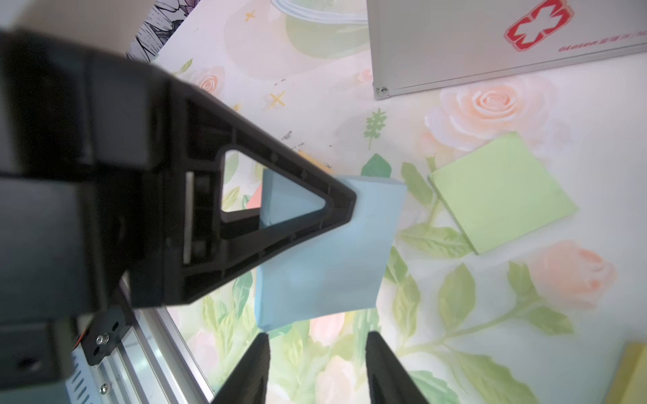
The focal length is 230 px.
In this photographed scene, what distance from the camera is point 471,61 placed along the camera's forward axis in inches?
8.47

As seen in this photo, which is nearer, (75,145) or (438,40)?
(75,145)

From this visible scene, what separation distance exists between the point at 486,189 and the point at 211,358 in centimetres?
31.3

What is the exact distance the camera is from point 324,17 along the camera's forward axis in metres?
0.321

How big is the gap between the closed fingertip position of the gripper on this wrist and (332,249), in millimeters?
46

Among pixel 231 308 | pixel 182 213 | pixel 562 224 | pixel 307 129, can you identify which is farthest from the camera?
pixel 307 129

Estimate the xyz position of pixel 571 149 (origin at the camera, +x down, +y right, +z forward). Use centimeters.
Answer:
(-4.8, 21.4, 19.1)

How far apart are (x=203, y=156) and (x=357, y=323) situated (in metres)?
0.189

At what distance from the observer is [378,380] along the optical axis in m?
0.075

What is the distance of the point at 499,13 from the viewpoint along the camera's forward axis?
17.6 cm

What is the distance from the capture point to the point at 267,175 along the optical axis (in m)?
0.105

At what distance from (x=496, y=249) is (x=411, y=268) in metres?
0.069

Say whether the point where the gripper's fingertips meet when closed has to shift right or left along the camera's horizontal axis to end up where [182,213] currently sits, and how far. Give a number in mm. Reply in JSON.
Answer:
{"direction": "left", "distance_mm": 42}

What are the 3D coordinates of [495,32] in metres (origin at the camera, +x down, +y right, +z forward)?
(-0.140, 0.149, 0.189)

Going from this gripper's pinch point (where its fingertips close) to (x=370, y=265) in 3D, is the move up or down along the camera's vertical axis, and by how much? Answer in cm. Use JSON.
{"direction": "up", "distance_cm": 1.9}

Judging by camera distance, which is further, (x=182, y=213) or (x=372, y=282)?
(x=372, y=282)

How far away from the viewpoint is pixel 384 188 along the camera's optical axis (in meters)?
0.126

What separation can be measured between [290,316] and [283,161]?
0.292ft

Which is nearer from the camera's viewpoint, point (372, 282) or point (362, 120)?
point (372, 282)

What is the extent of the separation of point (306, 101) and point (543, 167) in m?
0.247

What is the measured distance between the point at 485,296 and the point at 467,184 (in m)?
0.090

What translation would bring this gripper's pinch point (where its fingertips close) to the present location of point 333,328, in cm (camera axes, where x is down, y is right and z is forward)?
(5.1, 1.4, 11.5)

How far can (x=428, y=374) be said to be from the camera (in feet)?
0.591

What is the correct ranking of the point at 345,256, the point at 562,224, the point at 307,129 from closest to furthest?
1. the point at 345,256
2. the point at 562,224
3. the point at 307,129

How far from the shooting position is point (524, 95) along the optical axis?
213 millimetres

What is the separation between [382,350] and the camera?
0.080 metres

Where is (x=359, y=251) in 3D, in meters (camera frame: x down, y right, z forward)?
(0.023, 0.025, 0.135)
